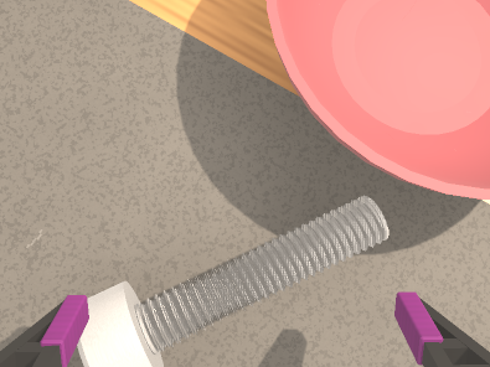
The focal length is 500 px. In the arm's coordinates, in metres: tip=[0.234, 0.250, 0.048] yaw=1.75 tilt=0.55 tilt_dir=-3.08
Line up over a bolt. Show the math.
Bolt: at (259, 272)
Where the gripper would land: (238, 302)
Gap right in the image ≈ 0.006 m
Gap up in the image ≈ 0.009 m
Image right, in the arm's axes = (cos(yaw), sin(yaw)) = (cos(1.75), sin(1.75)) = (-0.178, 0.984)
Image up, in the arm's axes = (-sin(yaw), cos(yaw)) = (-0.984, -0.178)
Move = gap right · image right + gap up · image up = 0.006 · (-0.178, 0.984) + 0.009 · (-0.984, -0.178) = (-0.010, 0.004) m
Goal = tip + move = (0.234, 0.250) + (-0.010, 0.004) = (0.224, 0.254) m
Length of the move = √((-0.010)² + 0.004²) = 0.011 m
Lined up already (within 0.02 m)? 0.011 < 0.02, so yes
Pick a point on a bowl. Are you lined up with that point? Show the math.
Bowl: at (465, 46)
Where the gripper would land: (238, 302)
Gap right in the image ≈ 0.088 m
Gap up in the image ≈ 0.091 m
Image right, in the arm's axes = (cos(yaw), sin(yaw)) = (cos(1.75), sin(1.75)) = (-0.178, 0.984)
Image up, in the arm's axes = (-sin(yaw), cos(yaw)) = (-0.984, -0.178)
Move = gap right · image right + gap up · image up = 0.088 · (-0.178, 0.984) + 0.091 · (-0.984, -0.178) = (-0.105, 0.070) m
Goal = tip + move = (0.234, 0.250) + (-0.105, 0.070) = (0.129, 0.320) m
Length of the move = √((-0.105)² + 0.070²) = 0.126 m
Lined up (within 0.02 m)? 0.126 ≥ 0.02, so no
